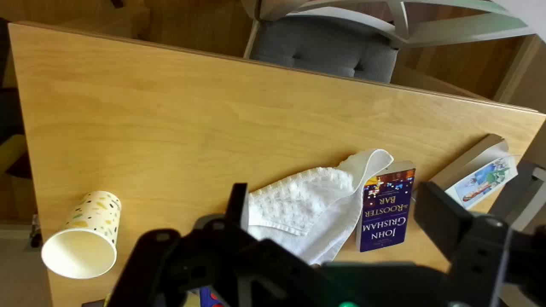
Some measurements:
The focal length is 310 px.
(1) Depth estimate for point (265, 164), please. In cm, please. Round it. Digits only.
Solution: 55
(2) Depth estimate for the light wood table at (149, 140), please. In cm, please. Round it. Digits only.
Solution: 49
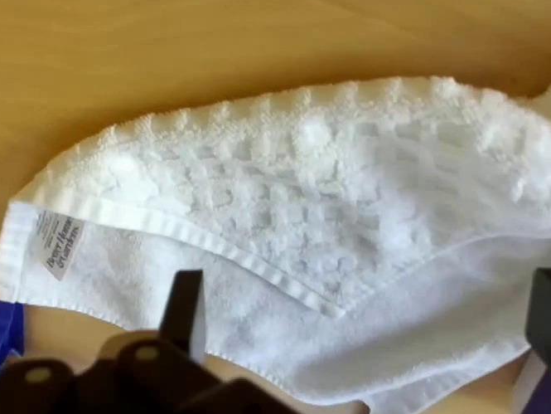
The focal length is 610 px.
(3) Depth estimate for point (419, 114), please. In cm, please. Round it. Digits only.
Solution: 24
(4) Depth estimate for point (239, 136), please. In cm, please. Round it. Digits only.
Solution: 26
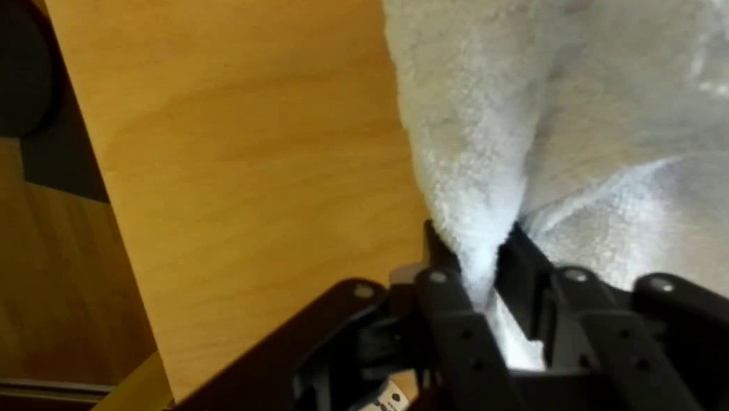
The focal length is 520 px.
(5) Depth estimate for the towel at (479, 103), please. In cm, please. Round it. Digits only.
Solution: 14
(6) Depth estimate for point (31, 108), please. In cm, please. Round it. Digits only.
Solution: 136
